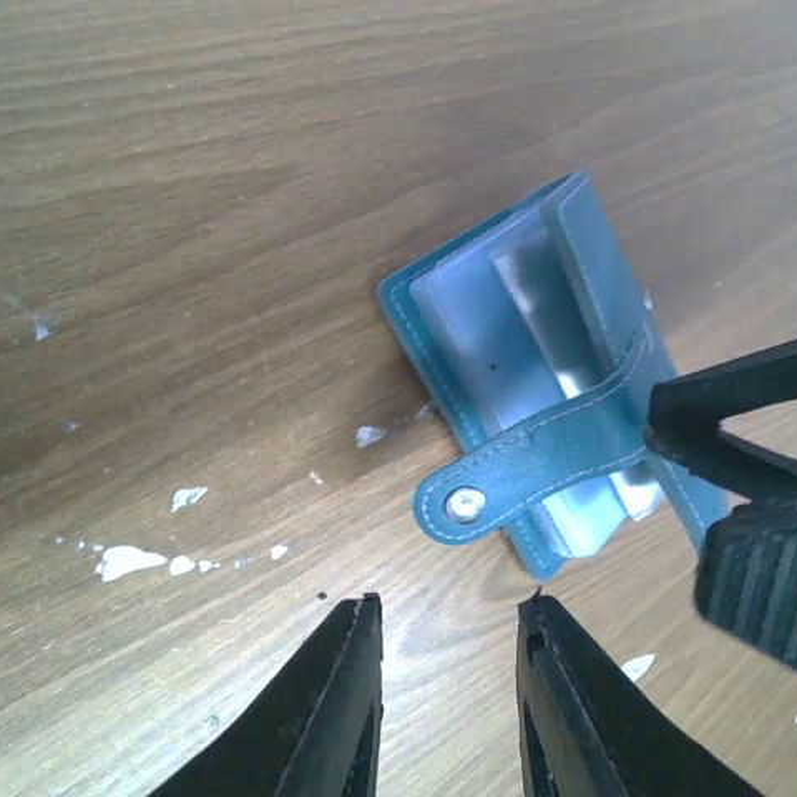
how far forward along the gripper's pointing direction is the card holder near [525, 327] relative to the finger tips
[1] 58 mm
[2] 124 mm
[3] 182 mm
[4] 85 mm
[4] 85 mm
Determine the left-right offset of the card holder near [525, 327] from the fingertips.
right: 20 mm
